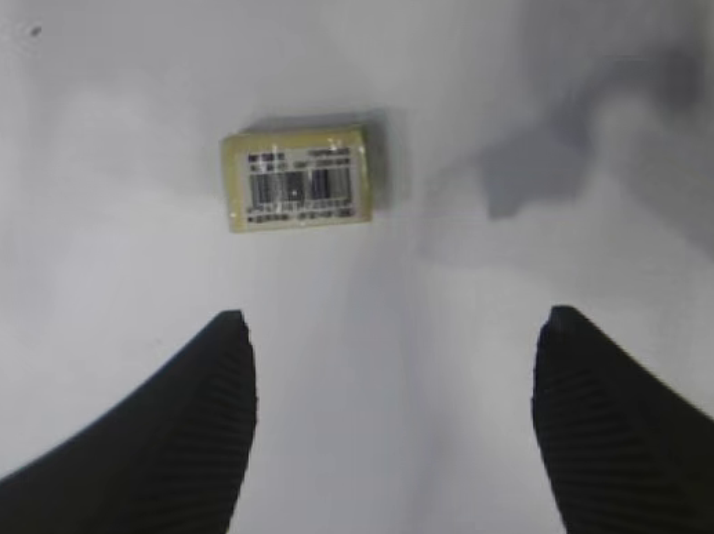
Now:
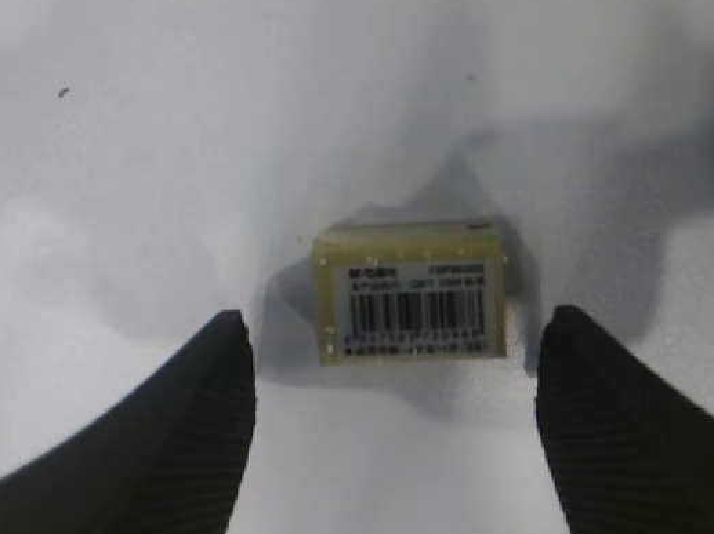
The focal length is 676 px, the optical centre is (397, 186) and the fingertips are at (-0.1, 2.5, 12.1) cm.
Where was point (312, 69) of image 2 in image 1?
[220, 10]
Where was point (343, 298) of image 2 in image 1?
[244, 178]
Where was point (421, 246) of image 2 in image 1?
[302, 139]
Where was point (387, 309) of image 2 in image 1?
[278, 186]
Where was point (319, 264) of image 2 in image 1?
[226, 156]
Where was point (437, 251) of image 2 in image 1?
[314, 142]
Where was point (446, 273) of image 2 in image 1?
[322, 156]
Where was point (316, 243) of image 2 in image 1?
[222, 143]
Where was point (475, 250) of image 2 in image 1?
[343, 139]
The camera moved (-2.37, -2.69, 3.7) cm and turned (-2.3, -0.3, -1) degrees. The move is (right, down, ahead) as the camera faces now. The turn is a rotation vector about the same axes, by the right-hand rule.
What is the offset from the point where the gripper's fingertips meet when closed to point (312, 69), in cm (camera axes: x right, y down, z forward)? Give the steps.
In image 1: (220, 10)
Lens distortion: small
With the camera's turn undone = (220, 10) rotated by (2.3, 0.3, 1) degrees = (225, -22)
Parallax in y = -22 - 69 = -91 px
Pixels from centre = -22 - 186 = -208 px
Depth = (focal length * move down - pixels from centre * move ahead) / parallax = (676 * (-2.69) - (-208) * 3.7) / (-91) = (-1818.44 - (-769.6)) / (-91) = -1048.84 / (-91) = 11.5 cm
Right of the camera = (x - centre x) * depth / focal length = (312 - 397) * 11.5 / 676 = -1.4 cm
Down from the camera = (y - centre y) * depth / focal length = (69 - 186) * 11.5 / 676 = -2.0 cm
Offset = (right, down, depth) - fingertips = (-1.4, -2.0, 11.5) - (-0.1, 2.5, 12.1) = (-1.3, -4.5, -0.6) cm
If I closed now, would that point be between the fingertips? no
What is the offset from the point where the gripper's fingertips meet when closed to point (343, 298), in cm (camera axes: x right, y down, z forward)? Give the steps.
In image 1: (244, 178)
Lens distortion: small
With the camera's turn undone = (244, 178) rotated by (2.3, 0.3, 1) degrees = (248, 148)
Parallax in y = 148 - 298 = -150 px
Pixels from centre = 148 - 186 = -38 px
Depth = (focal length * move down - pixels from centre * move ahead) / parallax = (676 * (-2.69) - (-38) * 3.7) / (-150) = (-1818.44 - (-140.6)) / (-150) = -1677.84 / (-150) = 11.2 cm
Right of the camera = (x - centre x) * depth / focal length = (343 - 397) * 11.2 / 676 = -0.9 cm
Down from the camera = (y - centre y) * depth / focal length = (298 - 186) * 11.2 / 676 = 1.9 cm
Offset = (right, down, depth) - fingertips = (-0.9, 1.9, 11.2) - (-0.1, 2.5, 12.1) = (-0.8, -0.6, -0.9) cm
If I closed now, would that point be between the fingertips? yes
